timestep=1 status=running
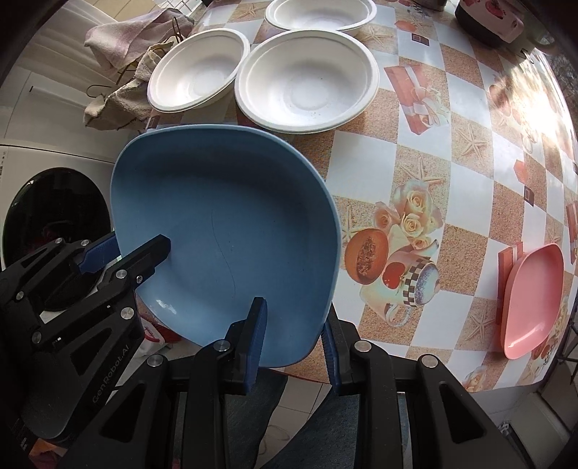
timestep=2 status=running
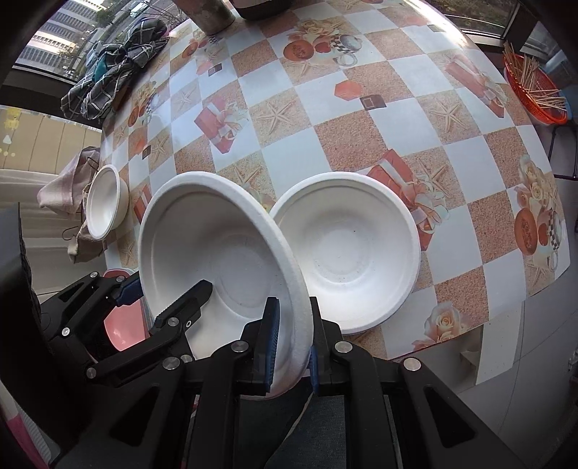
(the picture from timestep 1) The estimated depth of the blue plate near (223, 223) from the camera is 12 cm.
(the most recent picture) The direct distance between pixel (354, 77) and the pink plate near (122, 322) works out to 51 cm.
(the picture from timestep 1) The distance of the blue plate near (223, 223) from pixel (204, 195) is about 2 cm.
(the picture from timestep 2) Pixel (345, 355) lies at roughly 7 cm from the camera.
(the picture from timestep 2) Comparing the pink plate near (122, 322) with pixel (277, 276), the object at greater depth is the pink plate near (122, 322).
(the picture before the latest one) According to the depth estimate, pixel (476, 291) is 20 cm from the camera.
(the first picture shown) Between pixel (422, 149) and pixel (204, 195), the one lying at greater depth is pixel (422, 149).
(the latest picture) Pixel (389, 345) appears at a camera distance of 19 cm.
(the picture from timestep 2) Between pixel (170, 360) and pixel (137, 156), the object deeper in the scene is pixel (137, 156).
